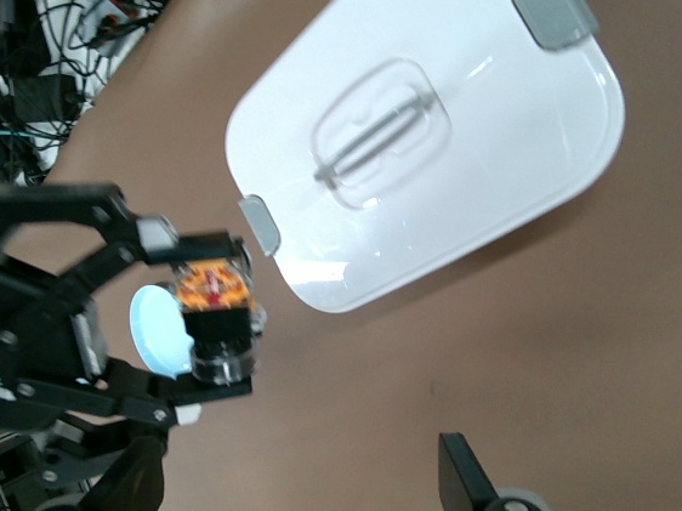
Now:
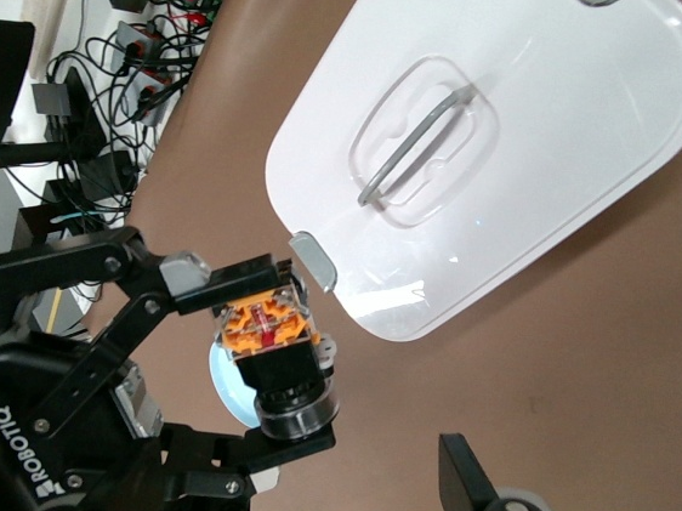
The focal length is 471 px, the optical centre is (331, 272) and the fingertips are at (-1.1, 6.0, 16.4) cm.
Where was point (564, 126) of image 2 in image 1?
[504, 146]
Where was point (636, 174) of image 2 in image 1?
[552, 198]
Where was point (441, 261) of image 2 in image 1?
[379, 245]
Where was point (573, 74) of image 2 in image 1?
[519, 103]
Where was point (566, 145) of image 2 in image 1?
[502, 162]
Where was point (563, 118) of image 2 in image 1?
[505, 139]
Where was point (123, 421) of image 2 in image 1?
[76, 345]
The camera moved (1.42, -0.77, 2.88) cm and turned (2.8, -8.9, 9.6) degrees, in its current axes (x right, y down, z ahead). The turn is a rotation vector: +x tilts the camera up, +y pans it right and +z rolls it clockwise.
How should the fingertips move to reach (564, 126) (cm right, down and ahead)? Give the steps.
Match in image 1: (504, 146)
Lens distortion: small
With the camera's turn undone = (504, 146) rotated by (-2.8, 8.9, -9.6) degrees = (566, 128)
Parallax in x = 566 − 564 = 2 px, too small to triangulate
Depth ≈ 29.3 cm
Right of the camera ≈ 14.7 cm
Down from the camera ≈ -9.2 cm
From the fingertips = (right, down, depth) − fingertips = (14.7, -9.2, 29.3) − (-1.1, 6.0, 16.4) = (15.8, -15.2, 12.9) cm
Between the fingers? no
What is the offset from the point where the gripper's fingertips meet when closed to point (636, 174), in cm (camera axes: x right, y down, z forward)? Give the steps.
Match in image 1: (552, 198)
Lens distortion: small
With the camera's turn undone = (552, 198) rotated by (-2.8, 8.9, -9.6) degrees = (631, 171)
Parallax in x = 631 − 636 = -5 px, too small to triangulate
Depth ≈ 27.8 cm
Right of the camera ≈ 18.2 cm
Down from the camera ≈ -5.9 cm
From the fingertips = (right, down, depth) − fingertips = (18.2, -5.9, 27.8) − (-1.1, 6.0, 16.4) = (19.3, -11.9, 11.4) cm
Between the fingers? no
